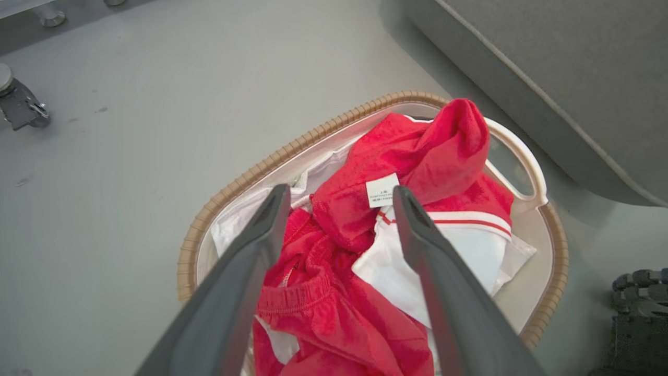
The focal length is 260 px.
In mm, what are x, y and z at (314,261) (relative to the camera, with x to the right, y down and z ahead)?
(-15, 64, 198)

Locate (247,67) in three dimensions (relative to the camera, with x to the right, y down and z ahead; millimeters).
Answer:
(-142, -185, 416)

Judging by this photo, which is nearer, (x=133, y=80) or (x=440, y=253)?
(x=440, y=253)

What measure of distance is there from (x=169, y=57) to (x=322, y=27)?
269 millimetres

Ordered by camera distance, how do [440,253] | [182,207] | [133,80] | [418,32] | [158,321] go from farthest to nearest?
[418,32] → [133,80] → [182,207] → [158,321] → [440,253]

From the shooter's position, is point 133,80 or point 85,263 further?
point 133,80

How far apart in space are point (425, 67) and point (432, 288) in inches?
19.60

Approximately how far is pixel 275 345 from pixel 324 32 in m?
0.488

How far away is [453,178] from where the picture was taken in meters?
0.194

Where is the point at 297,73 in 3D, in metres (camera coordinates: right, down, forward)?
(-0.061, -0.180, 0.429)

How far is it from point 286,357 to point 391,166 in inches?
6.46

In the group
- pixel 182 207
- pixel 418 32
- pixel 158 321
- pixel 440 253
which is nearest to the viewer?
pixel 440 253

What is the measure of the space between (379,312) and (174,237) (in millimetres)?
266

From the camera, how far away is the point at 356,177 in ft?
0.703

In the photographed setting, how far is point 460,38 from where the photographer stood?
39.7 cm

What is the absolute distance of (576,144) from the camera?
0.354 metres

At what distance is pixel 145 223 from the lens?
0.314 m

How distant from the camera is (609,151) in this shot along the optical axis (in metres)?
0.321

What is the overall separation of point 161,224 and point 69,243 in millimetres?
107

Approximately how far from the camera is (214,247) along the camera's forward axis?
0.186 m

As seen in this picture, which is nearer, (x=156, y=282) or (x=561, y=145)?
(x=156, y=282)

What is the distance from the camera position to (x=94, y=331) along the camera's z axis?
268 millimetres

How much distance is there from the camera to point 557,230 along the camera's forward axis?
0.227 meters
